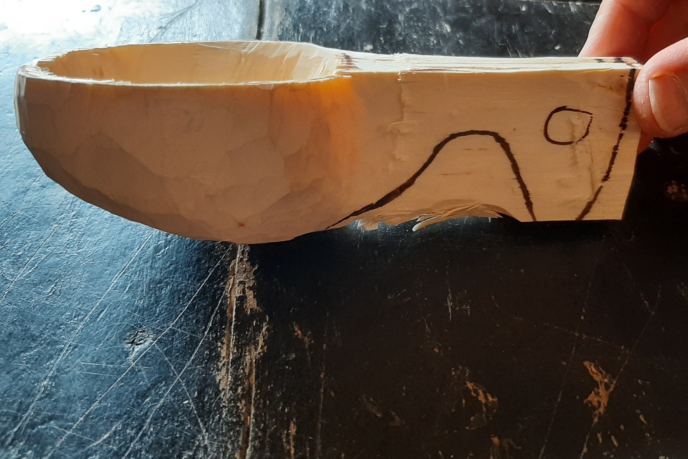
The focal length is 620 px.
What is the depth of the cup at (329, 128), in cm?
19.3
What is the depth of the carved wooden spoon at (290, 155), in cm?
19.3
